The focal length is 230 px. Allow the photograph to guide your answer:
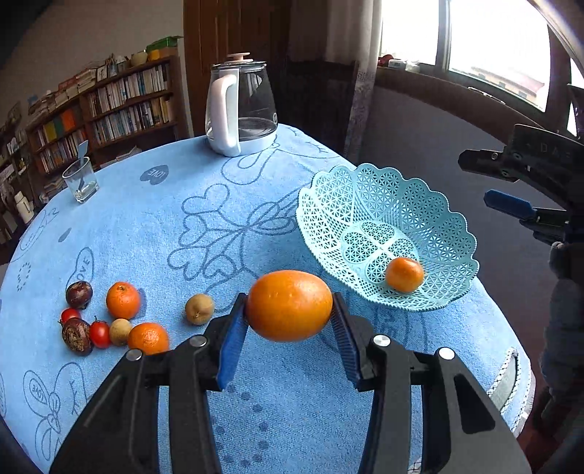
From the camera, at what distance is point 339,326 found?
0.09m

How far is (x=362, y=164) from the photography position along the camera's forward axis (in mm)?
284

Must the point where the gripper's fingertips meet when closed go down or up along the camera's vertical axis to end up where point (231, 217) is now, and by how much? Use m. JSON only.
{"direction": "up", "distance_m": 0.064}

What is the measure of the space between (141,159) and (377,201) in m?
0.49

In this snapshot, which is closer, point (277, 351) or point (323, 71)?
point (277, 351)

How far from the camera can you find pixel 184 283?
0.21 m

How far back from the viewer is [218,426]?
12.1 centimetres

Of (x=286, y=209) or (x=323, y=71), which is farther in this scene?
(x=323, y=71)

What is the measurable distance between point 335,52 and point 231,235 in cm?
112.7

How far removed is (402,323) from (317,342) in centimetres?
8.7

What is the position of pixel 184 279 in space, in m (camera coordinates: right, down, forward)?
(-0.111, 0.041, 0.217)

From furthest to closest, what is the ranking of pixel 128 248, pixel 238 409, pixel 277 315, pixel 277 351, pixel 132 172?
pixel 132 172
pixel 128 248
pixel 277 351
pixel 238 409
pixel 277 315

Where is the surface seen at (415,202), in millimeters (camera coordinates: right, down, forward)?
(176, -54, 277)

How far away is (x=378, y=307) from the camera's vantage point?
20.3 centimetres

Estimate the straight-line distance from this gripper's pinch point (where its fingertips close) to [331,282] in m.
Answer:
0.10

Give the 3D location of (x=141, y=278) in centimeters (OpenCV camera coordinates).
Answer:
(-16.9, 4.3, 21.3)

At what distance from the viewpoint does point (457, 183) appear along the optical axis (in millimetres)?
589

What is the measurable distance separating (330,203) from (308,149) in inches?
8.04

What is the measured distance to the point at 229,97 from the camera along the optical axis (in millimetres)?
314

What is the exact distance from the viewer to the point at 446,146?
591 mm

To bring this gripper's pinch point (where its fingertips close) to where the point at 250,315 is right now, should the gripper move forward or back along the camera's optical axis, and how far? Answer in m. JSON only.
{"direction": "back", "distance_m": 0.031}

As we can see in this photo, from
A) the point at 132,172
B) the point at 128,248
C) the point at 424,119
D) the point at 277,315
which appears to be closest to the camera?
the point at 277,315

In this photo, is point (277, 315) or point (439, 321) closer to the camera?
point (277, 315)

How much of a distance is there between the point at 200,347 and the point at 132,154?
196.4 centimetres

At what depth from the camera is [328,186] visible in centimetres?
27.4

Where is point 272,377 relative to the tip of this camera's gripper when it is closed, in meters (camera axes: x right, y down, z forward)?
(-0.014, 0.076, 0.026)

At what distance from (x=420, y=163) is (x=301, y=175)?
2.175 feet
